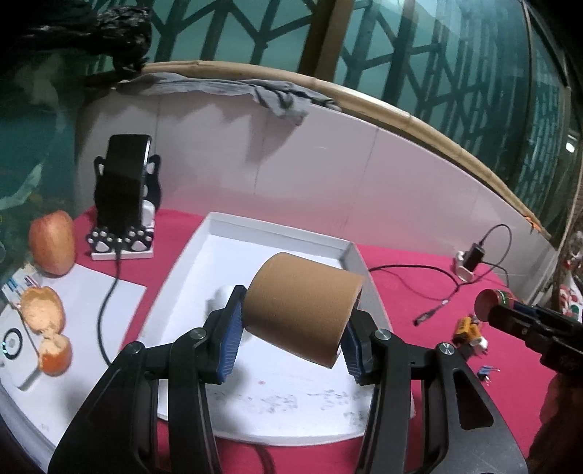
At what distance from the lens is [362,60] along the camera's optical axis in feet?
1.525

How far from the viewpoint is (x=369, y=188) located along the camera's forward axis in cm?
42.3

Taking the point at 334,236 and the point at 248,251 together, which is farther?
the point at 334,236

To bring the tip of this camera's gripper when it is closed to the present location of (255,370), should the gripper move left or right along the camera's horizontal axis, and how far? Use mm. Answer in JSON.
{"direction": "left", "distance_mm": 32}

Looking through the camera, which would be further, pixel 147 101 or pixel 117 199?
pixel 147 101

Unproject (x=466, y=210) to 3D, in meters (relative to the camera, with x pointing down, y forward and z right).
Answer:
(-0.079, 0.485, 0.500)

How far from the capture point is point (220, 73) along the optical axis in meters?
0.295

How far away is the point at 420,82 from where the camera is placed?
50.0cm

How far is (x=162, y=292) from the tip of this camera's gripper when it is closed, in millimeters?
143

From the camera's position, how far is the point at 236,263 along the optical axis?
0.327 meters

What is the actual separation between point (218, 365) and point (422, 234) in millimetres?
572

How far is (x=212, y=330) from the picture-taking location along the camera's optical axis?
3.18 inches

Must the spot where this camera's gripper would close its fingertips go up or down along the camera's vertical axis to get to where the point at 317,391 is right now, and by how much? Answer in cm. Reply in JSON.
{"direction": "down", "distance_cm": 11.8}

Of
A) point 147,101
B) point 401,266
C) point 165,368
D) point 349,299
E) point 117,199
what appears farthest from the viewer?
point 401,266

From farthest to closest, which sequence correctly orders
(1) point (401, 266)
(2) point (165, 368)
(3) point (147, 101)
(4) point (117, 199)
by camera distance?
(1) point (401, 266)
(3) point (147, 101)
(4) point (117, 199)
(2) point (165, 368)

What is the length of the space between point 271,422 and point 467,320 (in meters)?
0.388

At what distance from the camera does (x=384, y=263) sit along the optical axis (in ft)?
1.453

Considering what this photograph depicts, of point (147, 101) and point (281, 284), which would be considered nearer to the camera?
point (281, 284)

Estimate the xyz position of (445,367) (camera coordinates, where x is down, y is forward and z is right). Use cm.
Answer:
(4.4, 5.4, 5.4)

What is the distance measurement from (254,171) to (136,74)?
301 millimetres

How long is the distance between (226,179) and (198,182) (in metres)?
0.053

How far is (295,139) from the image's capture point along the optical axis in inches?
14.14

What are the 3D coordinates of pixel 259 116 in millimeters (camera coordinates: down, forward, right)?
(-203, 331, -48)

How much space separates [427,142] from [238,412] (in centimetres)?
58.9

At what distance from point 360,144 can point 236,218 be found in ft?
0.847

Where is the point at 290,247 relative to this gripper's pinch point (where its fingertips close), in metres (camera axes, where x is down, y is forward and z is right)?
(-0.021, 0.257, 0.004)

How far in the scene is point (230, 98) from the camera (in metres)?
0.308
